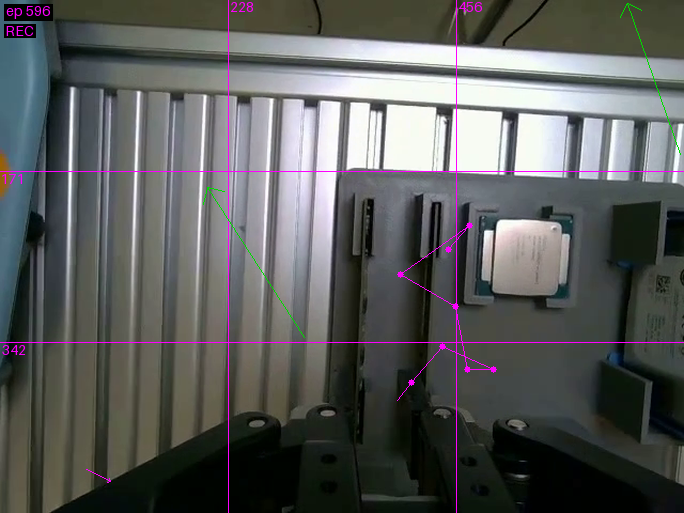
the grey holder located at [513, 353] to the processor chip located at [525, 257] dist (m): 0.060
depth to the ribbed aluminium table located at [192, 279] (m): 0.256
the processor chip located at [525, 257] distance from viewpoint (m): 0.233
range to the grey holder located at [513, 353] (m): 0.250
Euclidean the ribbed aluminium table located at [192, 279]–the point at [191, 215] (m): 0.039
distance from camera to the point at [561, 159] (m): 0.251
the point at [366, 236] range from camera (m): 0.230
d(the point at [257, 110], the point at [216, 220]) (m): 0.070
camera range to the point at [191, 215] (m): 0.255
